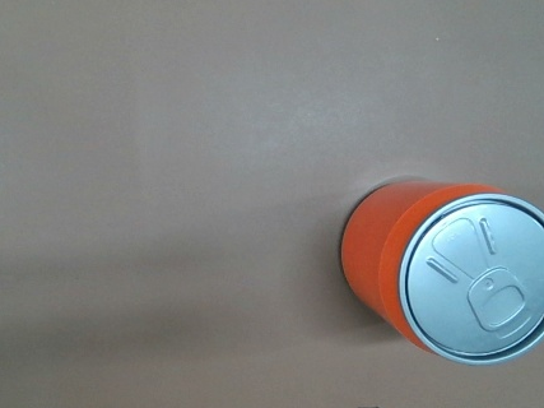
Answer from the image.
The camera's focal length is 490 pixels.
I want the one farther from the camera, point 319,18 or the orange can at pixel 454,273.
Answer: point 319,18
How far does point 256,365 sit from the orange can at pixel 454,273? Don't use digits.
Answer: thirty-two centimetres
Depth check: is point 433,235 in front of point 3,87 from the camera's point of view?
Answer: yes
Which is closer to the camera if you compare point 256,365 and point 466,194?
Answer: point 466,194
